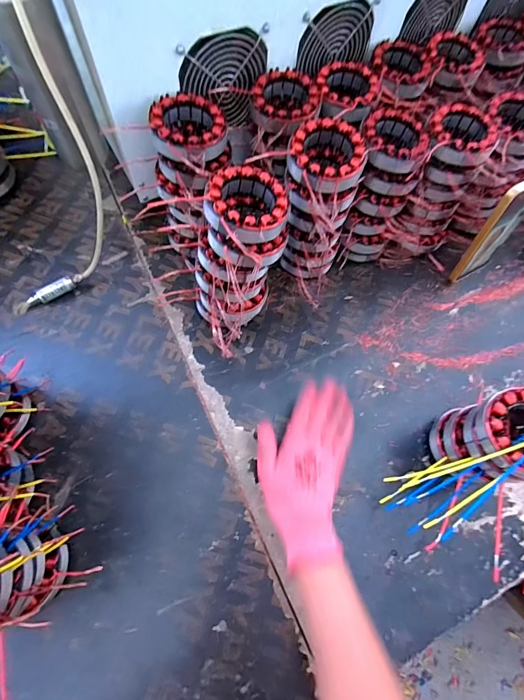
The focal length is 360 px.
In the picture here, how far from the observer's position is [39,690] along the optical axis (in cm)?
34.5

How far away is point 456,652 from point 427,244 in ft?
3.018

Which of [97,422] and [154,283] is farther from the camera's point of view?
[154,283]

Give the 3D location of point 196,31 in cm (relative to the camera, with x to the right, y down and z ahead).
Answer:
(-6.8, -33.4, 37.7)

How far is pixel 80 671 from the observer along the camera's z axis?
350mm

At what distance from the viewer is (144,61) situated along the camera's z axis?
1.223 feet

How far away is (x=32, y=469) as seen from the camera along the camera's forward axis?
1.342 ft

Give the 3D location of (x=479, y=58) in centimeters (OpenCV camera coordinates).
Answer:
(30.4, -40.7, 50.3)

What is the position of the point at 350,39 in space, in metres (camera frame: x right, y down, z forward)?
(0.116, -0.404, 0.468)

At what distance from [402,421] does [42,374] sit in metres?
0.473

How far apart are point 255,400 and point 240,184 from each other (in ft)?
0.844

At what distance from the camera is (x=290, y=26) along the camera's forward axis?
417mm

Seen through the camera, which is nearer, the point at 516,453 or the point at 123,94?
the point at 516,453

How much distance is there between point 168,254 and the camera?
1.780 feet

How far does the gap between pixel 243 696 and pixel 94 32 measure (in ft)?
2.136

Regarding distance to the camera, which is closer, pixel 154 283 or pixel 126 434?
pixel 126 434

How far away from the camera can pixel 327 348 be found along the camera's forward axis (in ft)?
1.678

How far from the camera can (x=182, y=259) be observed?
0.526m

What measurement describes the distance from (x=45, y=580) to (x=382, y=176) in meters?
0.573

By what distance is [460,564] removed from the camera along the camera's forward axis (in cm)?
41.2

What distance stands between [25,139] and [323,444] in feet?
2.096
